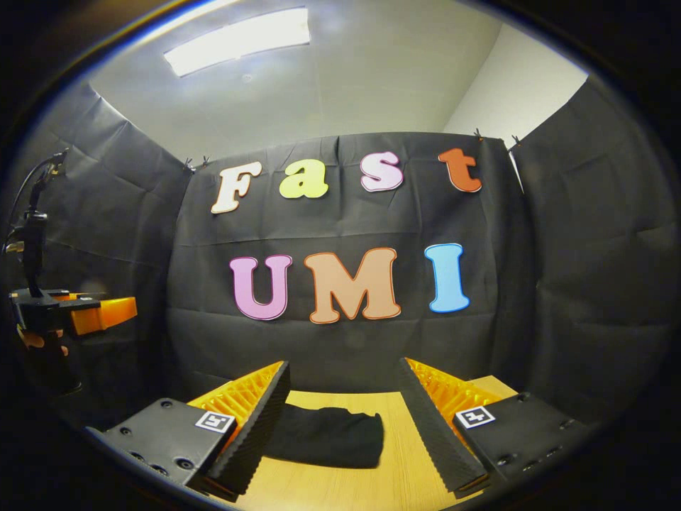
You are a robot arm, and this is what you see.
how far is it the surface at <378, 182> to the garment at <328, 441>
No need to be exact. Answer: 43 inches
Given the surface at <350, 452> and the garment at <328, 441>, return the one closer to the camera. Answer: the surface at <350, 452>
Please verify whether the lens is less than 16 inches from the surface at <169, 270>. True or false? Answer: false
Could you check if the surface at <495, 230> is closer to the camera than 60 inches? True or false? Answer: true
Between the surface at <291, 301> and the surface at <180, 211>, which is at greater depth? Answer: the surface at <180, 211>
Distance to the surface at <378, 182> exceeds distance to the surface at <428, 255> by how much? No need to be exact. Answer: 6 inches
